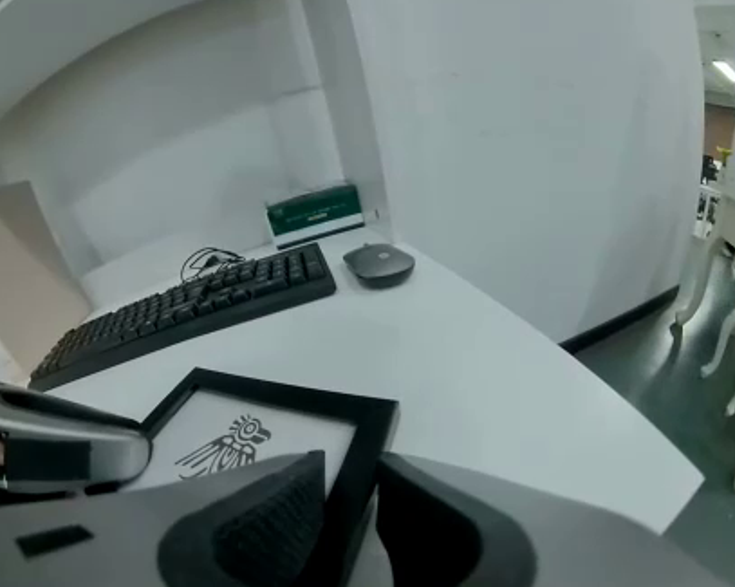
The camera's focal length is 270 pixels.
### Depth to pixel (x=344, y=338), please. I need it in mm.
203mm

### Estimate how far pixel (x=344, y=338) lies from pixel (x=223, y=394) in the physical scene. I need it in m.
0.094m

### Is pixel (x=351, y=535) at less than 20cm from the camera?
yes

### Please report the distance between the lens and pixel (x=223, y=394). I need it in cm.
15.3cm

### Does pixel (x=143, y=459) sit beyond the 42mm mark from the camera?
yes

